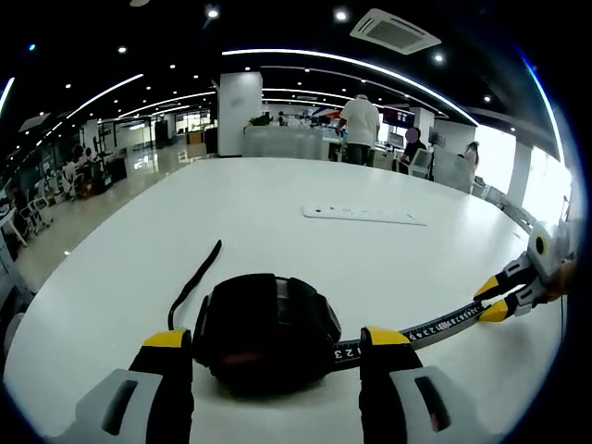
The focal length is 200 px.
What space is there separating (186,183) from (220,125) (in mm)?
5360

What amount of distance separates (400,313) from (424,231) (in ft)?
0.820

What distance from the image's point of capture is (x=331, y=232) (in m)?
0.313

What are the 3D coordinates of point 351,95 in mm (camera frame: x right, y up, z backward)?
(2202, 4584, -5066)

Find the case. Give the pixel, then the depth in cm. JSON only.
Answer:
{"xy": [269, 319], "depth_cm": 8.1}

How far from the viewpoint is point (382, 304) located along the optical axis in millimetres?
187

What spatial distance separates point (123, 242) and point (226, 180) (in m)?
0.343

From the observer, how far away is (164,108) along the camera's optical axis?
172.10 inches

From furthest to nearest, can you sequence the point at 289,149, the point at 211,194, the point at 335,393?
the point at 289,149 → the point at 211,194 → the point at 335,393

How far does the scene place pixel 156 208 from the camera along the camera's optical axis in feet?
1.199

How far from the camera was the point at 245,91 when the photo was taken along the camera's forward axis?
4430 mm

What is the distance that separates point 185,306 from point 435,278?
1.060 ft

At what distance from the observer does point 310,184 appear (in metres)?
0.526

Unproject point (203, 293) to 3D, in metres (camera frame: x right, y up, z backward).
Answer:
(-0.087, -0.064, -0.191)

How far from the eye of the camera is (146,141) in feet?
14.526

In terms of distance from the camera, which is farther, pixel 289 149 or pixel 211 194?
pixel 289 149

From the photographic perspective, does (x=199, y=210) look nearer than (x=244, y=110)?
Yes

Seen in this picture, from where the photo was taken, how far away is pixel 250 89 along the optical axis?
442.9 centimetres
